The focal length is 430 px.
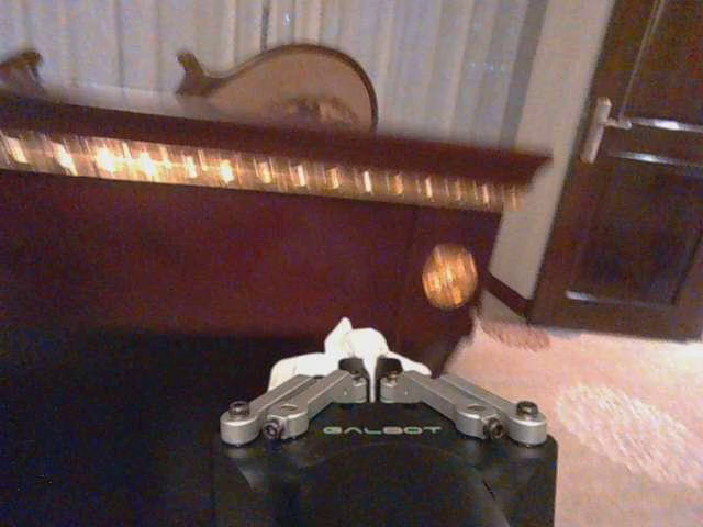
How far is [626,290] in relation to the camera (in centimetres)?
186.6

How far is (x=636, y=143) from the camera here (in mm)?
1661

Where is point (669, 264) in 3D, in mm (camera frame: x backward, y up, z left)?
(-1827, 9, -1385)

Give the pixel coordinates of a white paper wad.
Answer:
[343, 354]

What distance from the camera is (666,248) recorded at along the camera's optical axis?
5.949 ft

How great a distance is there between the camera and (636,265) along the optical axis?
1.827m

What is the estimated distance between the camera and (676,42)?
5.057ft

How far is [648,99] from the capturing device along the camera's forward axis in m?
1.613

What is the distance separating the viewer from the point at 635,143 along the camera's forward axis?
166.1 centimetres

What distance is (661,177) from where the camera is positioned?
1.699 metres
